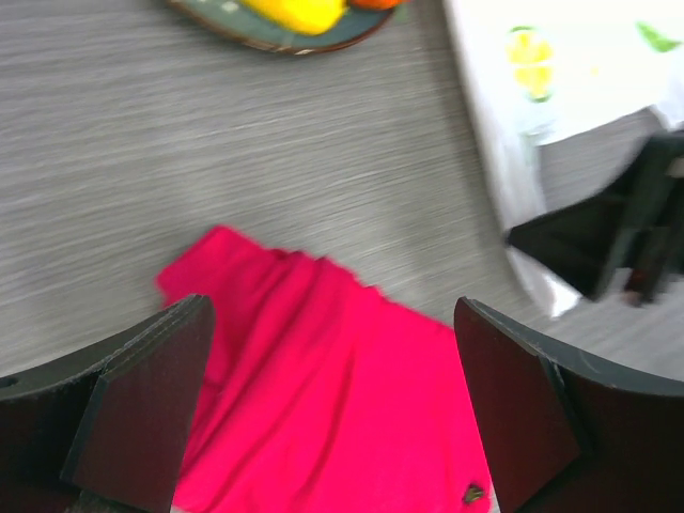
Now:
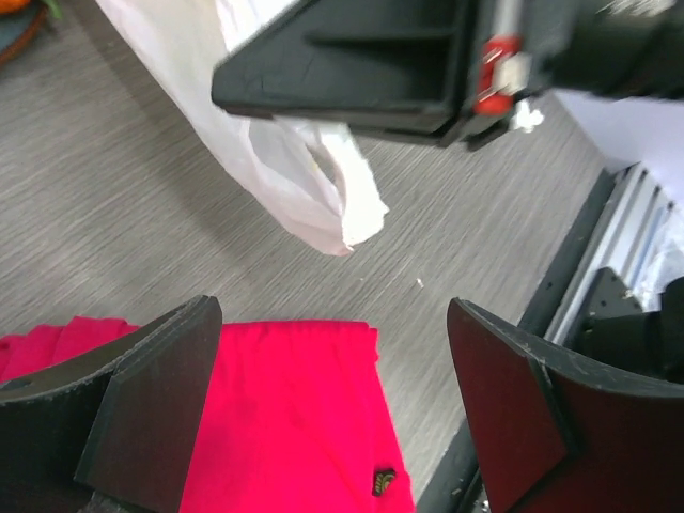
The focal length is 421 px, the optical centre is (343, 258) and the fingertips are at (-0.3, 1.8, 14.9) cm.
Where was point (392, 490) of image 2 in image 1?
[477, 505]
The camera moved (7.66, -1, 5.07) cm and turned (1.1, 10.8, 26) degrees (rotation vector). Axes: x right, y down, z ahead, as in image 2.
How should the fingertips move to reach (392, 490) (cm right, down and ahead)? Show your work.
In image 1: (477, 505)
Lens distortion: small
Corrected for the turn = (477, 505) rotated by (-1.1, -10.8, -26) degrees = (487, 437)
Disparity in x = 487 − 392 = 95 px
Pixels from centre = 487 − 343 = 144 px
Depth = (focal length × move right − pixels from centre × move ahead) / disparity = (421 × 7.66 − 144 × 5.07) / 95 = (3224.86 − 730.08) / 95 = 2494.78 / 95 = 26.3 cm
Right of the camera = (x − centre x) × depth / focal length = (392 − 343) × 26.3 / 421 = 3.1 cm
Down from the camera = (y − centre y) × depth / focal length = (490 − 258) × 26.3 / 421 = 14.5 cm
Offset = (right, down, depth) − fingertips = (3.1, 14.5, 26.3) − (-0.3, 1.8, 14.9) = (3.4, 12.7, 11.4) cm
Between the fingers? no
